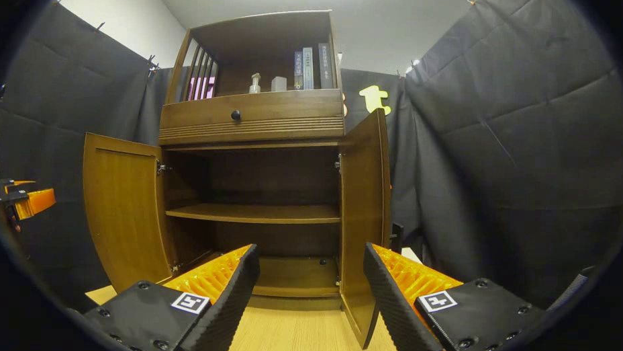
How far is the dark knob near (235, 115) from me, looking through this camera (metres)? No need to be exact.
0.51 metres.
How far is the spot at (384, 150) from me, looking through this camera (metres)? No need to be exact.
0.26 metres.
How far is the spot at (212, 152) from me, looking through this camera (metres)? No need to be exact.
0.78 metres.
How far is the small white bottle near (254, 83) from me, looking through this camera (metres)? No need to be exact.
0.75 metres.
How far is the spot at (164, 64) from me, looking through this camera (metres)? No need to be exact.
1.20 metres.
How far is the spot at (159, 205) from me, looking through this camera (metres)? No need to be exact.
0.52 metres.
